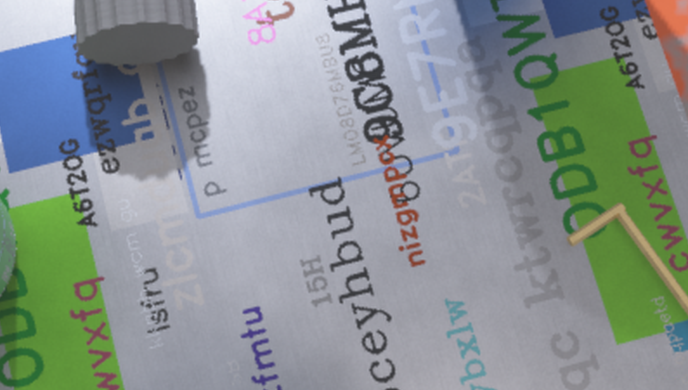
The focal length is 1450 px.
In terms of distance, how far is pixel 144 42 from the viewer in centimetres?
45.1

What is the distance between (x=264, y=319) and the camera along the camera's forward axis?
17.82 inches

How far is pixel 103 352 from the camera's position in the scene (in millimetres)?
447

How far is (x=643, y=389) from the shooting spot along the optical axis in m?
0.455

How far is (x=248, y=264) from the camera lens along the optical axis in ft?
1.498

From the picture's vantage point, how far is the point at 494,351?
45.5 cm

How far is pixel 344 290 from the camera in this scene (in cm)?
45.7

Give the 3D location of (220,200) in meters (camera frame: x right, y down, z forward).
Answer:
(-0.039, 0.002, 0.461)

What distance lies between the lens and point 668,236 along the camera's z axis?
1.533 ft
